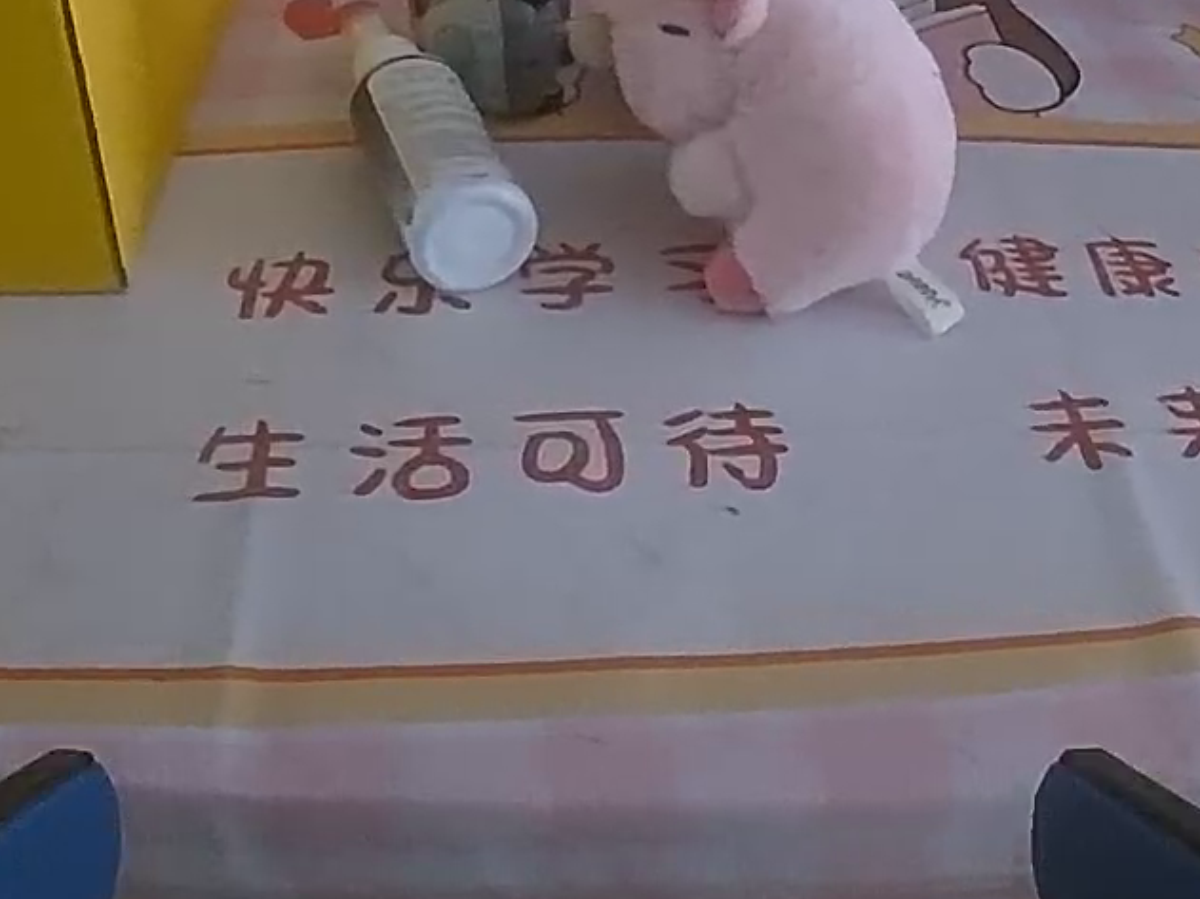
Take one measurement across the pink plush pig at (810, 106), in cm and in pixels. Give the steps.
True span ≈ 7.4 cm
Edge pixels: (667, 184), (925, 45)
Span in the image = sqrt((925 - 667)^2 + (184 - 45)^2) = 293 px
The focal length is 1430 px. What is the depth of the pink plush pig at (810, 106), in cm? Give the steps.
Distance from the camera = focal length * true span / span in the image = 1430 * 7.4 / 293 = 36.1 cm
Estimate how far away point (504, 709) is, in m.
0.28
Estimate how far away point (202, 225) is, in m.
0.39
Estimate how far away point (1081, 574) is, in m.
0.31
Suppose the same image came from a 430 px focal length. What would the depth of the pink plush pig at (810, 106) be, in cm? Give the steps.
Distance from the camera = focal length * true span / span in the image = 430 * 7.4 / 293 = 10.9 cm
